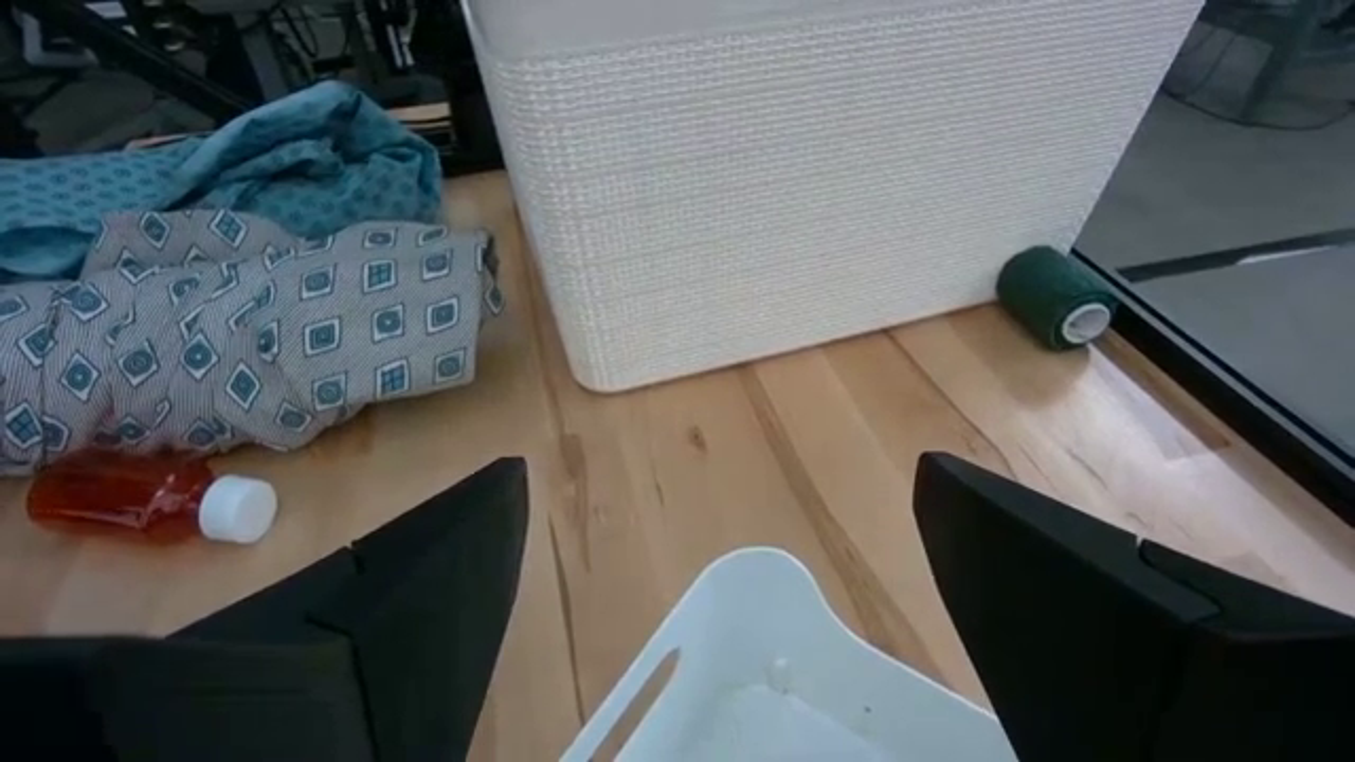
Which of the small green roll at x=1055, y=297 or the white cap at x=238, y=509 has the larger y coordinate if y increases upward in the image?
The small green roll.
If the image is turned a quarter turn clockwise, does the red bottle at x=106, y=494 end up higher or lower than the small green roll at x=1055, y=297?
Higher.
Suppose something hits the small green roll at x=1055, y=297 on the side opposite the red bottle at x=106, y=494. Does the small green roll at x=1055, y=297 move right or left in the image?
Left.
